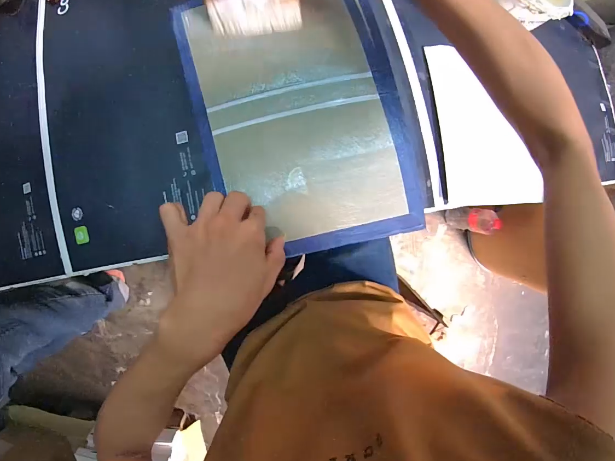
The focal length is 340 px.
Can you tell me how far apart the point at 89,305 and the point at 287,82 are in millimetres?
934

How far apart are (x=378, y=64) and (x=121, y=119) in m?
0.354

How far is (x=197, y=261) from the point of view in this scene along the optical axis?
0.238 metres

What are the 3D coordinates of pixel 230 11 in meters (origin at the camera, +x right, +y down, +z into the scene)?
(-0.070, -0.233, 0.292)

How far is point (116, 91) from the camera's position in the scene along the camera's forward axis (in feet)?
1.332

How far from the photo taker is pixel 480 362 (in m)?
1.502

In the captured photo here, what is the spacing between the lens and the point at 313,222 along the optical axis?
0.332 m

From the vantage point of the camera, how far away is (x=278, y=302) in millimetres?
500

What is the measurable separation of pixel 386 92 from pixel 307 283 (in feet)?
0.975

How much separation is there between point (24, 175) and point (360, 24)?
550 mm

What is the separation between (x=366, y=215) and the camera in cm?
34.2

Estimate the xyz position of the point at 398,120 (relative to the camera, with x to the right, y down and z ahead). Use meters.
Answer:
(0.103, -0.119, 0.345)

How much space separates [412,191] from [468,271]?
121.3 centimetres

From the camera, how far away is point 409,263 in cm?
132.3

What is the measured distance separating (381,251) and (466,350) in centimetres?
127.6

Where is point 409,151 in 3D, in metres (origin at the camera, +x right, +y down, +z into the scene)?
(0.114, -0.086, 0.349)

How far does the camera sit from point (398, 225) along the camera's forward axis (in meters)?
0.352

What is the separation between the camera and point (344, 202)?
338 mm
